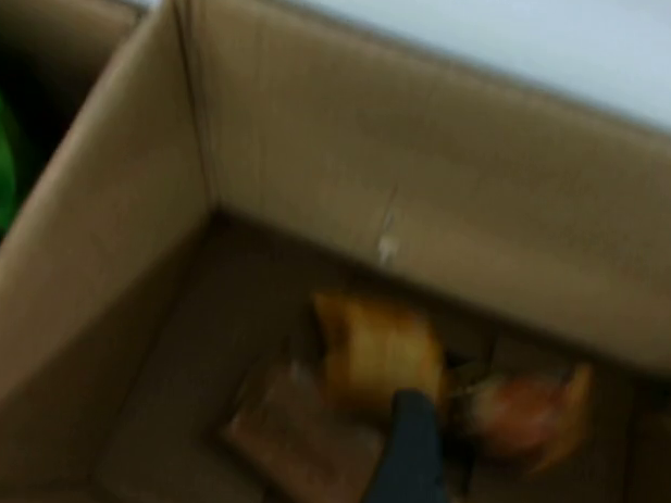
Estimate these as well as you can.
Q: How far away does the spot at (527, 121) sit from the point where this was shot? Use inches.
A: approx. 8.3 inches
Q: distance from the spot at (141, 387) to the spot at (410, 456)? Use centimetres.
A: approx. 25.2 centimetres
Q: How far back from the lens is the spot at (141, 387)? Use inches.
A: approx. 12.5 inches
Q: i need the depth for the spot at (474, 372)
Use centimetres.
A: approx. 33.5 centimetres
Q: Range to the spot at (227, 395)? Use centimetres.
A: approx. 32.1 centimetres
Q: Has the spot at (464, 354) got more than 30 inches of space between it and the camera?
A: nope
